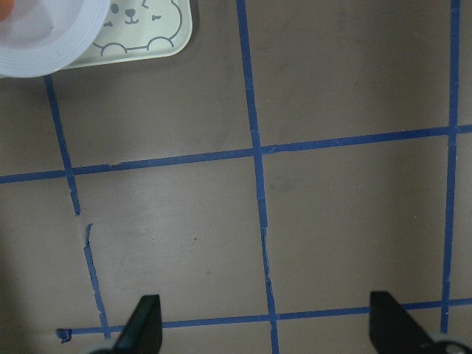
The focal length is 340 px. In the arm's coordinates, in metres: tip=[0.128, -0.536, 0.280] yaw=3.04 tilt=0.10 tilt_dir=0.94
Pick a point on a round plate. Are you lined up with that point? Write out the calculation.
Round plate: pixel (46, 33)
Going straight down, the gripper lands at: (259, 182)
Offset right in the image ~ -0.248 m
Offset up in the image ~ 0.183 m
Image right, in the arm's axes = (cos(yaw), sin(yaw)) = (cos(3.04), sin(3.04)) = (-0.995, 0.101)
Image up, in the arm's axes = (-sin(yaw), cos(yaw)) = (-0.101, -0.995)
Move = offset right * image right + offset up * image up = -0.248 * (-0.995, 0.101) + 0.183 * (-0.101, -0.995) = (0.228, -0.207) m
Goal = tip + move = (0.128, -0.536) + (0.228, -0.207) = (0.356, -0.743) m
Length of the move = sqrt(0.228**2 + (-0.207)**2) = 0.308 m
Lined up (within 0.02 m)? 0.308 >= 0.02, so no
